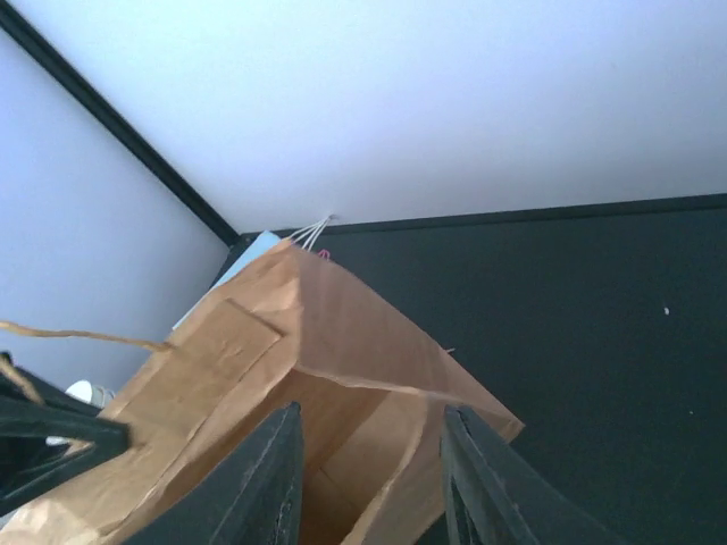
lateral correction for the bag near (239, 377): Left
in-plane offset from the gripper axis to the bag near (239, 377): Left 6.8 cm, down 8.1 cm
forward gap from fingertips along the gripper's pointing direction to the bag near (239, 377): 11.5 cm
